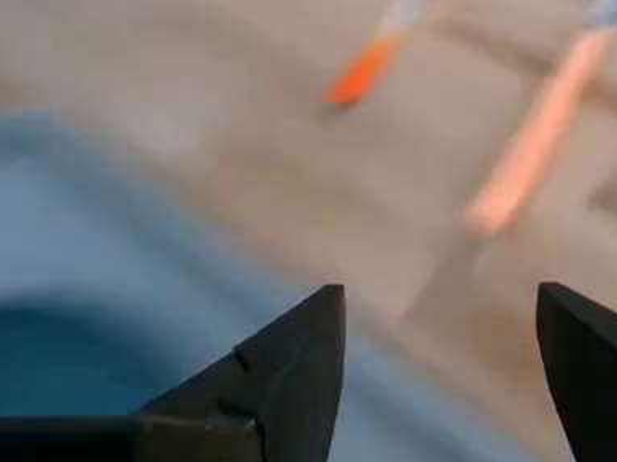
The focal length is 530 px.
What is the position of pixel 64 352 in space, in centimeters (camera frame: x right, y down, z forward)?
(-13.9, 7.0, 33.6)

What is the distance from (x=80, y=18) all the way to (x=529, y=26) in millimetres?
299

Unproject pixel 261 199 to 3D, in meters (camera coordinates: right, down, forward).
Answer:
(-0.025, -0.018, 0.305)

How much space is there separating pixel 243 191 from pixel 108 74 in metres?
0.14

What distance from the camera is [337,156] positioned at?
28.8 cm

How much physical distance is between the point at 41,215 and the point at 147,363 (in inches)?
5.01

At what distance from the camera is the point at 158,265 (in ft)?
1.07

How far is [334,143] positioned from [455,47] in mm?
82

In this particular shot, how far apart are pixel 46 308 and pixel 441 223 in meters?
0.25

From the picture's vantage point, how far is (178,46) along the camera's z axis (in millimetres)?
345

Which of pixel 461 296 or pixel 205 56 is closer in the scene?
pixel 461 296

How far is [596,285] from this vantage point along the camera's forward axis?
0.734 ft

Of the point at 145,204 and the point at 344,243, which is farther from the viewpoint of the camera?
the point at 145,204

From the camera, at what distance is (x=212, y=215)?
0.32m

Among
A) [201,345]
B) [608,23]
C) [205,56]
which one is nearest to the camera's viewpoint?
[608,23]

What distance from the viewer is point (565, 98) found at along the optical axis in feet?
0.77

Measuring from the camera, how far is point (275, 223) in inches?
11.75

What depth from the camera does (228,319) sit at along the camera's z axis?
301 mm

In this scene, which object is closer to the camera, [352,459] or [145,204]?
[352,459]

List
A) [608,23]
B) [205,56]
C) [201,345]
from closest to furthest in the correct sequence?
1. [608,23]
2. [201,345]
3. [205,56]

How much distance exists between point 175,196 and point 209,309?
0.07 metres

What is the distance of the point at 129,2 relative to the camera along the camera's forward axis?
0.37 metres

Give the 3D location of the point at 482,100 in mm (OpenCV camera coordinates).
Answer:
(88, -67, 257)
